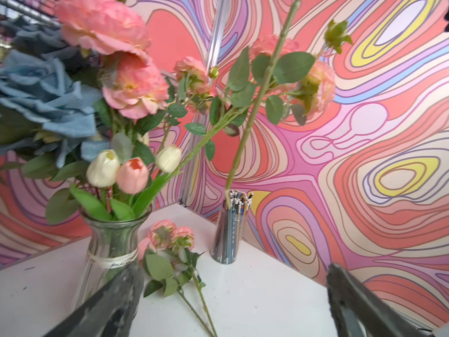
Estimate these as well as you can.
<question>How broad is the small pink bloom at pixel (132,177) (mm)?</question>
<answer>40 millimeters</answer>
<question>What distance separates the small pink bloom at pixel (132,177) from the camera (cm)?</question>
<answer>21.3 centimeters</answer>
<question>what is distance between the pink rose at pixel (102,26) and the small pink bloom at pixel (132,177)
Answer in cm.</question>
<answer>13.3 centimeters</answer>
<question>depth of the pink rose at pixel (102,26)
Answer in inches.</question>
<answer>6.1 inches</answer>
